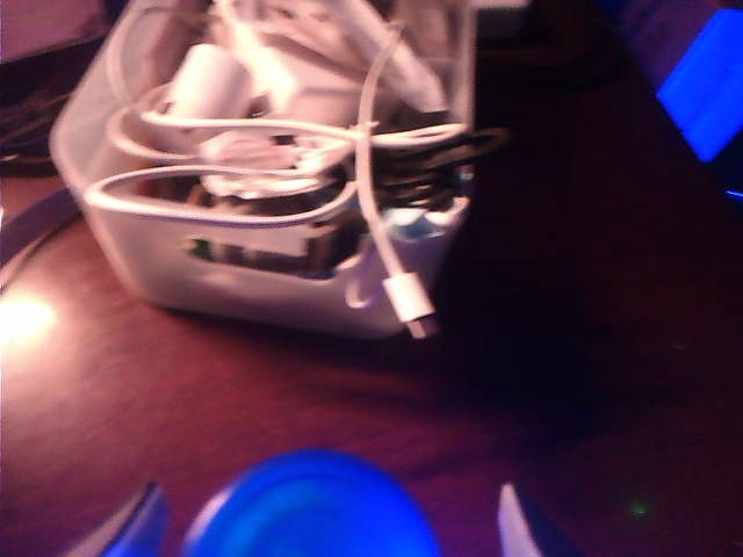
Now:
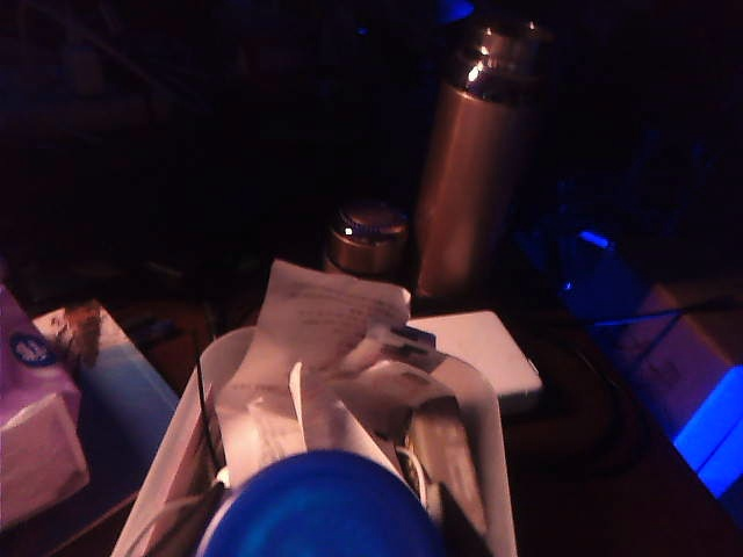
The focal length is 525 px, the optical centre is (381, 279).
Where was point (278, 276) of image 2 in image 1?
out of view
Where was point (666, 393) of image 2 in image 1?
[654, 56]
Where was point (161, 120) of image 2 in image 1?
out of view
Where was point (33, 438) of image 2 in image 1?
out of view
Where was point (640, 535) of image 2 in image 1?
[594, 133]
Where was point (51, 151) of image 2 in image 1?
out of view
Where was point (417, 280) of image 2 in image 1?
out of view
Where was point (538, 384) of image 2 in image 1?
[525, 5]
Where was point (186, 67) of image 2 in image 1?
out of view
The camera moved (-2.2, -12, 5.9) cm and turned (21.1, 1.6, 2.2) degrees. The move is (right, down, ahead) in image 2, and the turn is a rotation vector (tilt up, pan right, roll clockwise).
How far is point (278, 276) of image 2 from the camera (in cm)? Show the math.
Same point in image 1: out of view, so can't triangulate
Estimated depth: about 23.7 cm
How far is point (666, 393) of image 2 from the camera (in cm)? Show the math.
Same point in image 1: (654, 56)
Lens distortion: small
Without the rotation = (654, 56) rotated by (-21.1, -1.6, -2.2) degrees = (610, 254)
Disparity in y = 254 - 393 = -139 px
Pixels from centre = 254 - 279 = -25 px
Depth = (focal length * move down - pixels from centre * move ahead) / disparity = (525 * (-12) - (-25) * 5.9) / (-139) = (-6300 - (-147.5)) / (-139) = -6152.5 / (-139) = 44.3 cm
